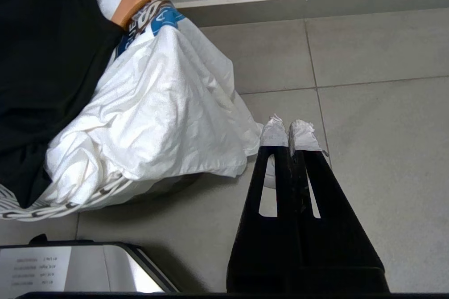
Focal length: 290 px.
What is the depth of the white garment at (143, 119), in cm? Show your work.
Real size ≈ 18.0 cm
Edges: (130, 43), (154, 180)
Size in the image = √((154 - 130)² + (180 - 43)²) = 139 px
Distance = focal length · real size / size in the image = 290 · 18.0 / 139 = 37.6 cm
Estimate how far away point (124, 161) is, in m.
0.359
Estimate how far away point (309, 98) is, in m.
0.782
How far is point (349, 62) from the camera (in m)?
0.817
